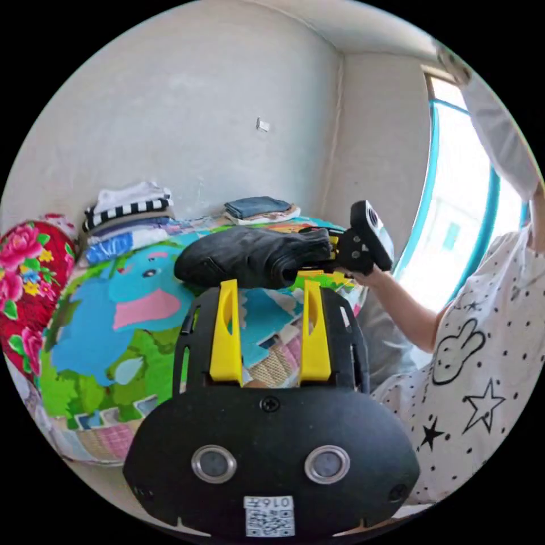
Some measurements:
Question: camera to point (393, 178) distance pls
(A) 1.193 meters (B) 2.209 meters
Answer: (A) 1.193 meters

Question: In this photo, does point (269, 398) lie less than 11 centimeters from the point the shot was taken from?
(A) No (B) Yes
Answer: (B) Yes

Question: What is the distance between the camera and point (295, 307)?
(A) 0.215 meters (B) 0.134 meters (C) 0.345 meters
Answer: (C) 0.345 meters

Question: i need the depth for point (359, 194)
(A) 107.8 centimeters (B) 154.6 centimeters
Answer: (B) 154.6 centimeters

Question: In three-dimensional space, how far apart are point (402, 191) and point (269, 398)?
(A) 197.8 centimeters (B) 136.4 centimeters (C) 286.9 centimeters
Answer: (A) 197.8 centimeters

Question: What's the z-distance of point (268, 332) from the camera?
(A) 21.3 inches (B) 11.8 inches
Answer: (B) 11.8 inches

